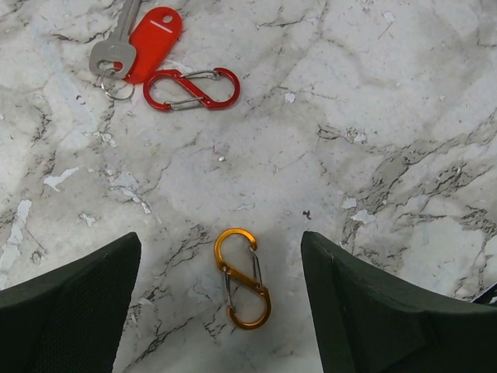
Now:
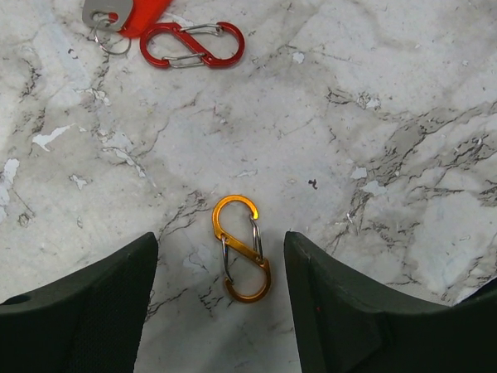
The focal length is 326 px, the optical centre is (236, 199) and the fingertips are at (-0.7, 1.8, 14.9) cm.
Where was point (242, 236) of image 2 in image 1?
[242, 266]
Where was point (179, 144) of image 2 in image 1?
[181, 181]
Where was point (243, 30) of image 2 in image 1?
[238, 73]
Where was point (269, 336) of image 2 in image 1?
[270, 360]
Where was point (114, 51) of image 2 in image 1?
[119, 97]
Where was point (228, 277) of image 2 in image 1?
[230, 305]
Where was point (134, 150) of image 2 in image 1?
[140, 188]
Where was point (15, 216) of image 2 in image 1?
[28, 254]
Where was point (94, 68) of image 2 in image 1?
[101, 112]
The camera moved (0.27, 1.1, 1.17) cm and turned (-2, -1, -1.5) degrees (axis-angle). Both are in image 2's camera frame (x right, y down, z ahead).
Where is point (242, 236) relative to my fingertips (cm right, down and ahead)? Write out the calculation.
In image 1: (242, 266)
Lens distortion: small
With the camera's turn undone = (242, 266) rotated by (2, 1, 1.5) degrees = (246, 254)
Parallax in y = 254 - 236 = 18 px
Pixels from centre = 254 - 199 = 55 px
Depth = (focal length * move down - pixels from centre * move ahead) / parallax = (326 * 1.1 - 55 * 1.17) / 18 = (358.6 - 64.35) / 18 = 294.25 / 18 = 16.3 cm
Right of the camera = (x - centre x) * depth / focal length = (242 - 236) * 16.3 / 326 = 0.3 cm
Down from the camera = (y - centre y) * depth / focal length = (236 - 199) * 16.3 / 326 = 1.9 cm
Offset = (right, down, depth) - fingertips = (0.3, 1.9, 16.3) - (-0.7, 1.8, 14.9) = (1.0, 0.1, 1.4) cm
Between the fingers? maybe
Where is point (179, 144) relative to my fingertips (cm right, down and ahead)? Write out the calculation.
In image 1: (181, 181)
Lens distortion: small
With the camera's turn undone = (181, 181) rotated by (2, 1, 1.5) degrees = (187, 168)
Parallax in y = 168 - 144 = 24 px
Pixels from centre = 168 - 199 = -31 px
Depth = (focal length * move down - pixels from centre * move ahead) / parallax = (326 * 1.1 - (-31) * 1.17) / 24 = (358.6 - (-36.27)) / 24 = 394.87 / 24 = 16.5 cm
Right of the camera = (x - centre x) * depth / focal length = (179 - 236) * 16.5 / 326 = -2.9 cm
Down from the camera = (y - centre y) * depth / focal length = (144 - 199) * 16.5 / 326 = -2.8 cm
Offset = (right, down, depth) - fingertips = (-2.9, -2.8, 16.5) - (-0.7, 1.8, 14.9) = (-2.2, -4.6, 1.6) cm
Between the fingers? no
